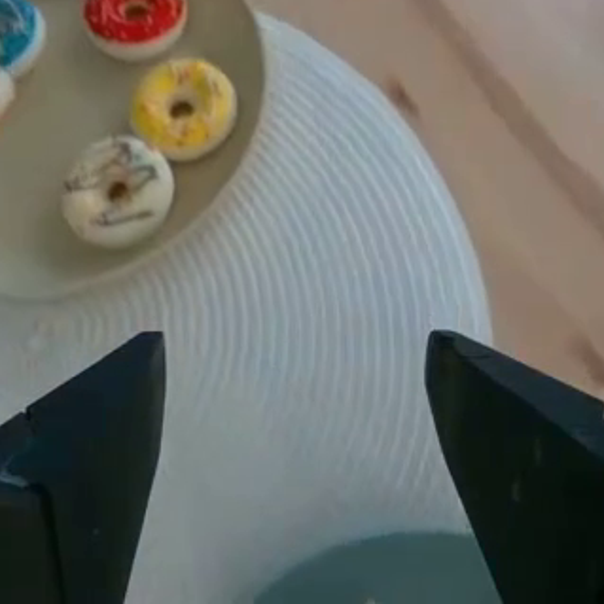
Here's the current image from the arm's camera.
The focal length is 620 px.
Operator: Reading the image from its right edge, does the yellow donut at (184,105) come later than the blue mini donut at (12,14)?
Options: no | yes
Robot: no
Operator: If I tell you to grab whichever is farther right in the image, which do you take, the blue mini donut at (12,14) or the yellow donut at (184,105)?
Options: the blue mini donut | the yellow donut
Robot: the yellow donut
